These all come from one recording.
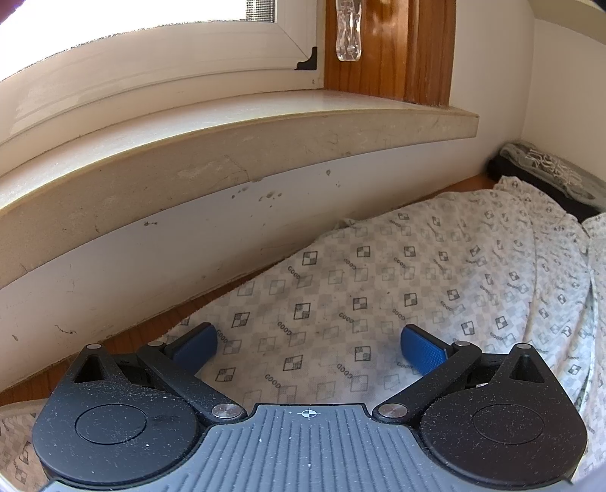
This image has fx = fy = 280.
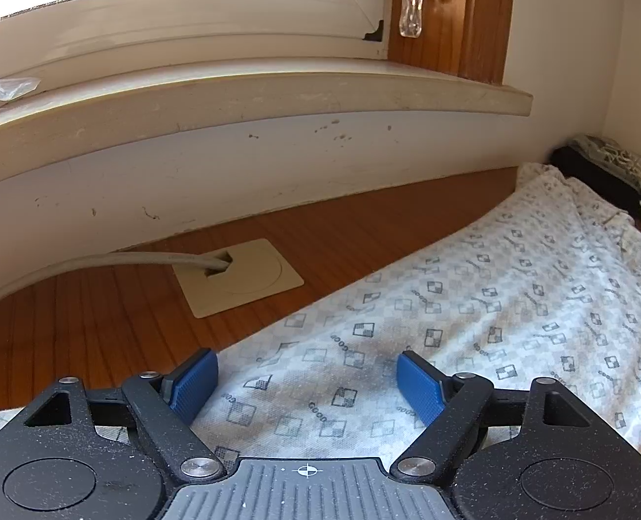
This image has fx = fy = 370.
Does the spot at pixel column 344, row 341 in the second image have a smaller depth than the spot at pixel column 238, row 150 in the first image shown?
no
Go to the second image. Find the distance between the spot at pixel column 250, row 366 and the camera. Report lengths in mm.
156
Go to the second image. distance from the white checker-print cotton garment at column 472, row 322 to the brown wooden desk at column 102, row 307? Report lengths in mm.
206
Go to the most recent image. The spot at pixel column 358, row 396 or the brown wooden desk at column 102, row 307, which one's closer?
spot at pixel column 358, row 396
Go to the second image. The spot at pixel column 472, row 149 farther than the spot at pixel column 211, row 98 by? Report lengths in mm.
207
